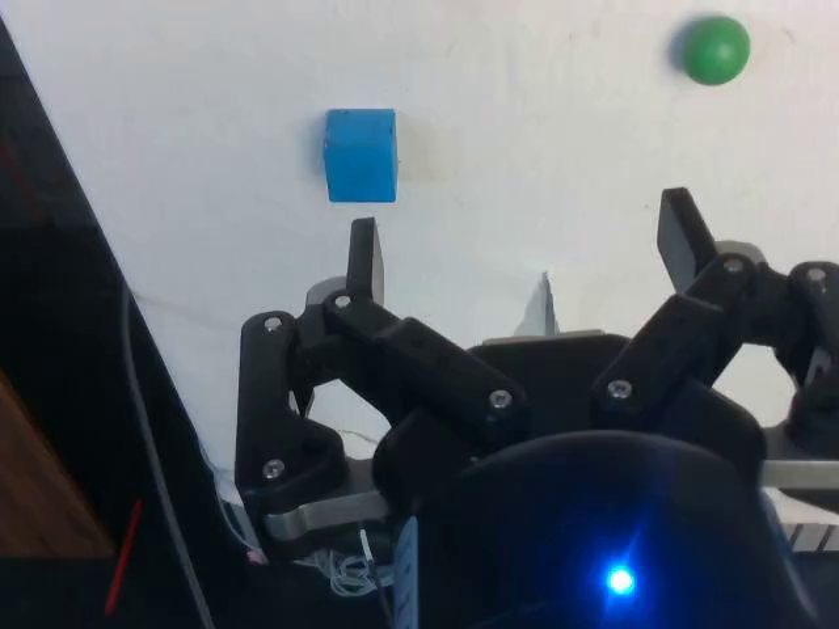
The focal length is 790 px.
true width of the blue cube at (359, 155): 5.2cm
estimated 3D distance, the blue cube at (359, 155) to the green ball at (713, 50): 24.2cm
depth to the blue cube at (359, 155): 55.7cm
